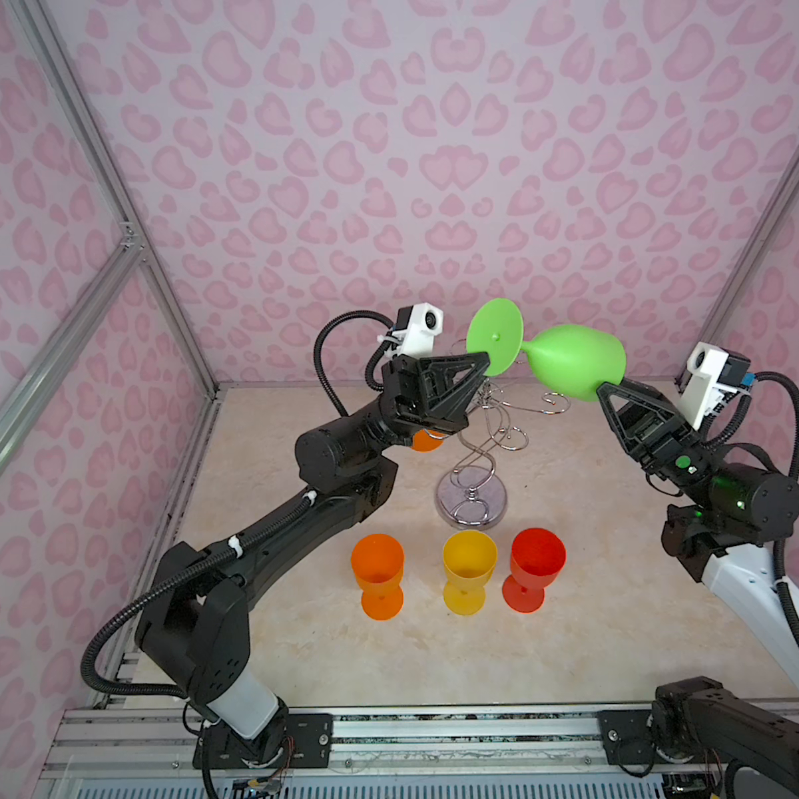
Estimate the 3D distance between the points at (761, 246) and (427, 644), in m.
0.970
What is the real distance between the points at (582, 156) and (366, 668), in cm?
95.1
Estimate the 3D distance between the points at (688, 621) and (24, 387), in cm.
109.3
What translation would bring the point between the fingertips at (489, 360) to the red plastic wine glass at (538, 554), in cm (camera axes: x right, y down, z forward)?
11.8, 27.0, 30.3
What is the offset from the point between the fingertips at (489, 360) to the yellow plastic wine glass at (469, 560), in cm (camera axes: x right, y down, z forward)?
1.3, 29.0, 34.1
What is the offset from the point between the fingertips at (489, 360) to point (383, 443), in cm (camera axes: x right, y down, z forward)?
-11.0, 8.5, 7.8
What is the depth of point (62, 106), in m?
0.763
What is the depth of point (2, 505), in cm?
67.9
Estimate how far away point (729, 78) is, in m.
0.785
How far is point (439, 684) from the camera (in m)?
0.807
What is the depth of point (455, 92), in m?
0.801
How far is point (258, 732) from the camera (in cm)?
62.9
